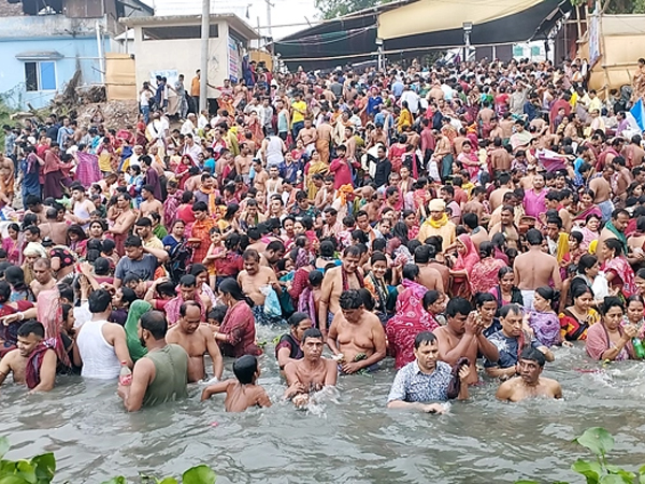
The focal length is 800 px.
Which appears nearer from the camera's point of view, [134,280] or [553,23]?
[134,280]

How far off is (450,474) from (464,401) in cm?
116

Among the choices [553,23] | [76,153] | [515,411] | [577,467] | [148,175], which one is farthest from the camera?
[553,23]

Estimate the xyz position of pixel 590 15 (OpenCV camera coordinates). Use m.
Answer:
(6.02, -5.08, 17.76)

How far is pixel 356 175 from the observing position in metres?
14.1

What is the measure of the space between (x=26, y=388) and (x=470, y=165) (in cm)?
860

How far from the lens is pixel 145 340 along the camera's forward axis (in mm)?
6303

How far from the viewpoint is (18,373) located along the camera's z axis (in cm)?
696

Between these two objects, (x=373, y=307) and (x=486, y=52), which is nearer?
(x=373, y=307)

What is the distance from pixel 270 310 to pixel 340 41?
2207cm

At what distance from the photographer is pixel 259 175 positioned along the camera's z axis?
1393 centimetres

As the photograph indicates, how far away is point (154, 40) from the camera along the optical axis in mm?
22313

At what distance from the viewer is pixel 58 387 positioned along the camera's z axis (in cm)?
702

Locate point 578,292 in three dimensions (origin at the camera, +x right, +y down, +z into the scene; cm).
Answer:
(250, 49, 773)

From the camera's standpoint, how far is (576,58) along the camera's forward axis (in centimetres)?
2000

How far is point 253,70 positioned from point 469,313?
18870 millimetres

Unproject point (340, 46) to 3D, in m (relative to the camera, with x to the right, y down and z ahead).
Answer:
(0.65, -7.13, 29.18)

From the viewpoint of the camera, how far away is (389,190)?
1187 centimetres

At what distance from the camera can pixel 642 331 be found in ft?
23.8

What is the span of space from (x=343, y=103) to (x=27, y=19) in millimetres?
16520

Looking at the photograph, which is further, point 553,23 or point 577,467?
point 553,23

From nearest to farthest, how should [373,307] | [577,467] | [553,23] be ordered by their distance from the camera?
1. [577,467]
2. [373,307]
3. [553,23]

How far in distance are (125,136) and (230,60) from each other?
18.6 feet
